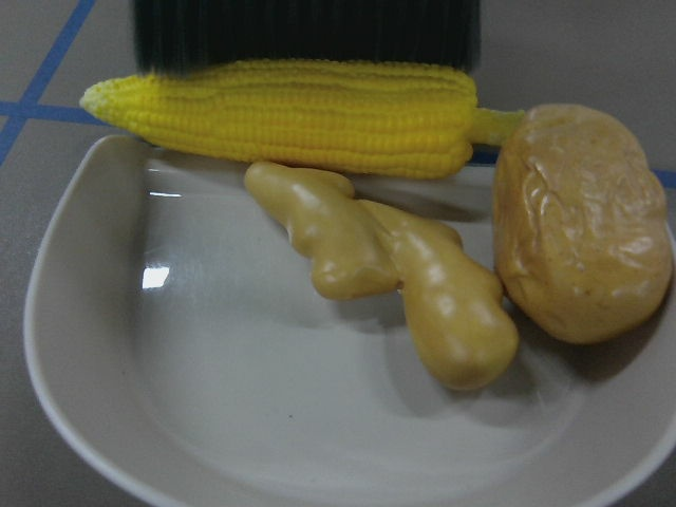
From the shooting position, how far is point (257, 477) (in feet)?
0.578

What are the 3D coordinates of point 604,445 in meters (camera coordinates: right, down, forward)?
(0.085, 0.061, 0.157)

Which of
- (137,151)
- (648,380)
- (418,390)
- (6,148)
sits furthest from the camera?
(6,148)

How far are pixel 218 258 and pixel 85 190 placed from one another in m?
0.060

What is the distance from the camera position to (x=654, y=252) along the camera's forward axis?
15.0 centimetres

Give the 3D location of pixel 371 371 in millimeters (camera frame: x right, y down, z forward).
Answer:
(13, 46, 196)

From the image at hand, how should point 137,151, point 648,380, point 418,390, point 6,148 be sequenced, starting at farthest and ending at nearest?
point 6,148 → point 137,151 → point 418,390 → point 648,380

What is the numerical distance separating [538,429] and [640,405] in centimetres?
4.1

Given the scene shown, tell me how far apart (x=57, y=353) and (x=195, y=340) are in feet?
0.172

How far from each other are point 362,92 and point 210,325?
115 millimetres

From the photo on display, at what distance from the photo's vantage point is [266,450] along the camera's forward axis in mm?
181

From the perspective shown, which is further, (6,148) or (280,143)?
(6,148)

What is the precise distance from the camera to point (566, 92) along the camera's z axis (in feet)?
0.887

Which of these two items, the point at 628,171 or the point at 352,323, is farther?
the point at 352,323

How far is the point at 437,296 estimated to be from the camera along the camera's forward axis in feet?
0.570

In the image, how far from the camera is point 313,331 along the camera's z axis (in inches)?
8.02

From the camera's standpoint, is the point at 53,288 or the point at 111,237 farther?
the point at 111,237

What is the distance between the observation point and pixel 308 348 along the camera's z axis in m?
0.200

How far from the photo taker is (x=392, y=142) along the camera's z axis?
0.664 feet

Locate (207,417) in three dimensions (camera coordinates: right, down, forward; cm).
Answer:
(-5.0, 6.1, 18.7)

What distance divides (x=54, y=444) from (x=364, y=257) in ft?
0.444

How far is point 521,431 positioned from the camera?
0.185 metres

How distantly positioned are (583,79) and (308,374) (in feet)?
0.735
